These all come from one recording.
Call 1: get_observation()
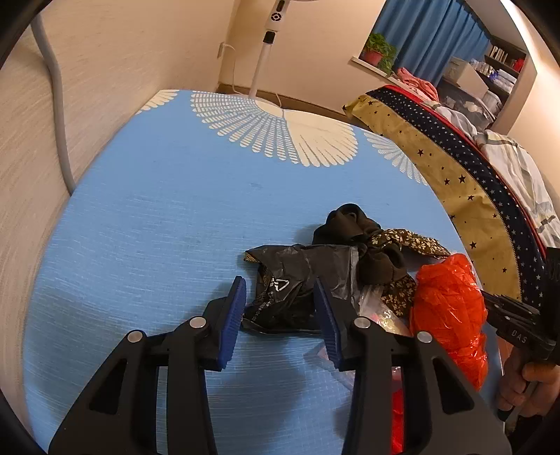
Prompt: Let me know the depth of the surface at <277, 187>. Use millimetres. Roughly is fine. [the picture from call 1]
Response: about 188 mm

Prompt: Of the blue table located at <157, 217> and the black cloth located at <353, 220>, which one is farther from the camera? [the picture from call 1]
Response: the black cloth

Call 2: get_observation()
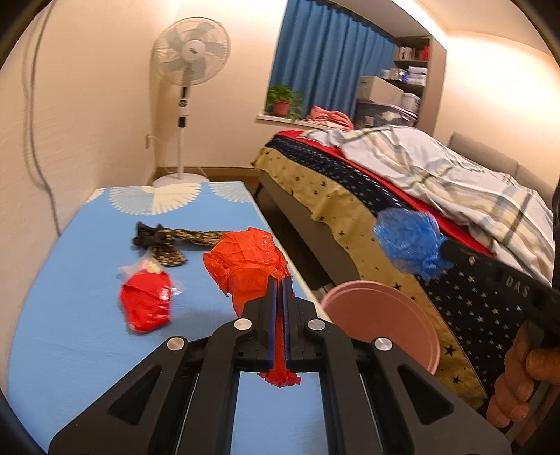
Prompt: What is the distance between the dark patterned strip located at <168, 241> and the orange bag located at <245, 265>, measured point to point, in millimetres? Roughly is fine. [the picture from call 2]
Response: about 246 mm

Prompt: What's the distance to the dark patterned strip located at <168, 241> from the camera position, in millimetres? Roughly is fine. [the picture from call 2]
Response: about 328 mm

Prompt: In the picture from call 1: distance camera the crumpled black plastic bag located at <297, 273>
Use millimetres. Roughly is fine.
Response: about 120 mm

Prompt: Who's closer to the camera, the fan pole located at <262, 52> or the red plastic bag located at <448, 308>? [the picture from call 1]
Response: the red plastic bag

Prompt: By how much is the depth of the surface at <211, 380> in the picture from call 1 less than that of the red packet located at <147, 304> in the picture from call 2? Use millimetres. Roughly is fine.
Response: 125 mm

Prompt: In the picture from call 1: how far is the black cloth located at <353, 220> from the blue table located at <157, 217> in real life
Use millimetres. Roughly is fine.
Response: about 140 mm

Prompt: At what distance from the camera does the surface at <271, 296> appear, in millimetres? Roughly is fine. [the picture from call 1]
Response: about 111 mm

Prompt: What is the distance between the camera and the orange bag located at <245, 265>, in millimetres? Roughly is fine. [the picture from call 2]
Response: about 144 mm

